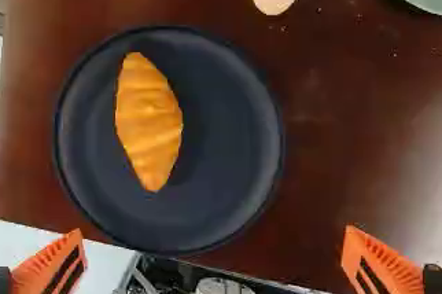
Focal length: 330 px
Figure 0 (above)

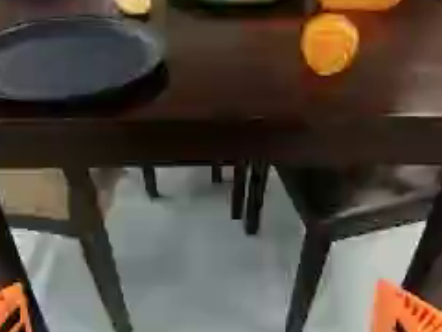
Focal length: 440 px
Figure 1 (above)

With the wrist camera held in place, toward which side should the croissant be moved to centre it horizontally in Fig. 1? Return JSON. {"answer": "left"}
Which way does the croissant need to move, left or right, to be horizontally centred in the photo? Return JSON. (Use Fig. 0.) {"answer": "right"}
